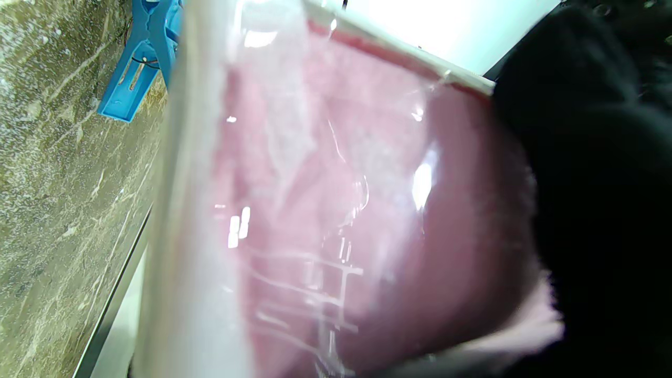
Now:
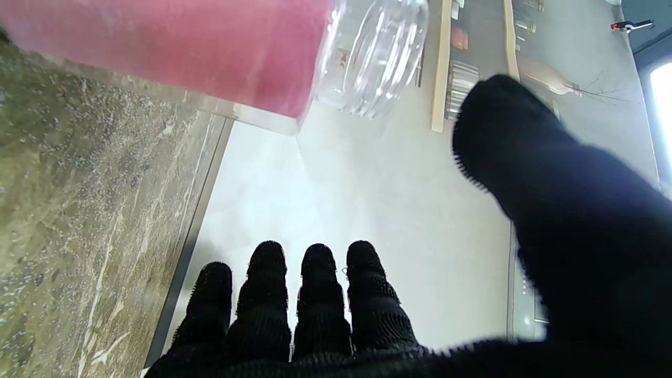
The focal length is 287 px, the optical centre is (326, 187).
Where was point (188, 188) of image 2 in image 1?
[97, 277]
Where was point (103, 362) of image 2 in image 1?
out of view
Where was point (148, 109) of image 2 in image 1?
[40, 223]
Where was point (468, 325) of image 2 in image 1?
out of view
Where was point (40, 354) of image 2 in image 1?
out of view
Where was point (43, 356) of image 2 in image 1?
out of view
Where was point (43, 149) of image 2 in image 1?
out of view
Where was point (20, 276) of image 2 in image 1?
out of view
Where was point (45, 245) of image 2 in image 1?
out of view
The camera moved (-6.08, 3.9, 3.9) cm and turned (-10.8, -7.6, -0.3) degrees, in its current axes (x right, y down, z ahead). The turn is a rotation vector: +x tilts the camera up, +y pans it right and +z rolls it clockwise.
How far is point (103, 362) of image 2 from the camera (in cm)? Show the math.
In image 1: out of view, so can't triangulate
Depth by eye ≈ 24.0 cm
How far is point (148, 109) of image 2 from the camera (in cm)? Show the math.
In image 1: (40, 223)
Lens distortion: small
With the camera's turn undone = (40, 223) rotated by (10.8, 7.6, 0.3) degrees = (108, 166)
Shift in y = 166 − 109 = 57 px
Pixels from centre = 166 − 187 = -21 px
Depth = (focal length × move down − pixels from centre × move ahead) ÷ shift = (287 × 3.9 − (-21) × 3.9) ÷ 57 = (1119.3 − (-81.9)) ÷ 57 = 1201.2 ÷ 57 = 21.1 cm
